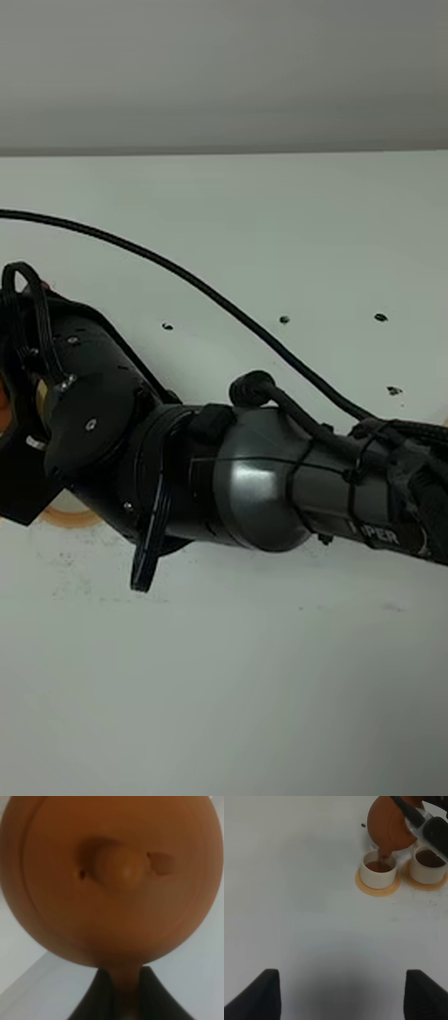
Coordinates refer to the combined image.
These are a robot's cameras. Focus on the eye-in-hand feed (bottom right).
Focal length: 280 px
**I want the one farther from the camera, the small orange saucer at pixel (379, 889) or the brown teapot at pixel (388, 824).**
the small orange saucer

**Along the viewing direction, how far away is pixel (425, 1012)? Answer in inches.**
3.9in

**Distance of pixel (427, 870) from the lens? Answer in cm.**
42.3cm

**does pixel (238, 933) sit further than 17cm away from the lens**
yes

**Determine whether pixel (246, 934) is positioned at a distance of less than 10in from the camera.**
no

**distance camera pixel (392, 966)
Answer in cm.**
36.9cm

